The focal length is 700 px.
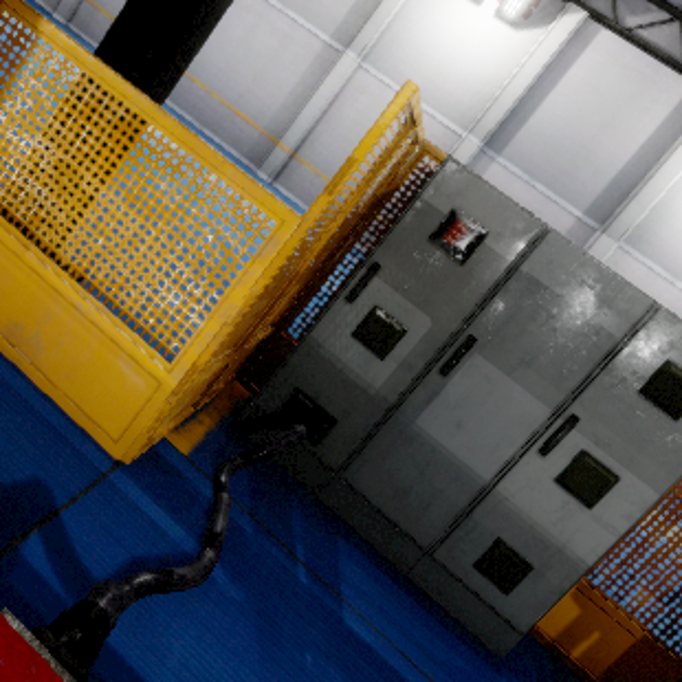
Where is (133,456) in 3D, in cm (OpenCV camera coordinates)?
(-104, 56, 346)

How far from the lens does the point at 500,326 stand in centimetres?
440

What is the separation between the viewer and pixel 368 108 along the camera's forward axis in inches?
737

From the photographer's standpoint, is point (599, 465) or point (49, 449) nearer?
point (49, 449)

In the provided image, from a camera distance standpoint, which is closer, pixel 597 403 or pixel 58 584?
pixel 58 584

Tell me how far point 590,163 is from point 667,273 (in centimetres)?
318

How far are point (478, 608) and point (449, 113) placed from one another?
15863mm

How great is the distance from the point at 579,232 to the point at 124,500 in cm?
1725

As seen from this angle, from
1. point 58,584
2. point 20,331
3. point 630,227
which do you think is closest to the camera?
point 58,584

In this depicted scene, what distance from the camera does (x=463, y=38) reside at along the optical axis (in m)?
18.2

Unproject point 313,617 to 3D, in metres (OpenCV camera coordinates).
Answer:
(-0.17, 1.30, 3.62)

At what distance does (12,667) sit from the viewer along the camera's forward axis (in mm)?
1447

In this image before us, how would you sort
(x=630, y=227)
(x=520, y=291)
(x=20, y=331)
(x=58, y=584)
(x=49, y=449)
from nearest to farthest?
(x=58, y=584) → (x=49, y=449) → (x=20, y=331) → (x=520, y=291) → (x=630, y=227)

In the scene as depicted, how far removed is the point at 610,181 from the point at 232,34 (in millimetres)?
10601

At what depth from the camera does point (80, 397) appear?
3.43 m

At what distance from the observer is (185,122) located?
18.5 meters

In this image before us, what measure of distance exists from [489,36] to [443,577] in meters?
16.6

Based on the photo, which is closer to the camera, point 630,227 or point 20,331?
point 20,331

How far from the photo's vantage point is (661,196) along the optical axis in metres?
18.2

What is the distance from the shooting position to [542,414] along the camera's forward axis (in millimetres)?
4459

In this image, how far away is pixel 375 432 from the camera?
15.2ft

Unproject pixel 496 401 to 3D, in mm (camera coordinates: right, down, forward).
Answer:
(869, 322, 4479)

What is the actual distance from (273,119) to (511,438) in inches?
641
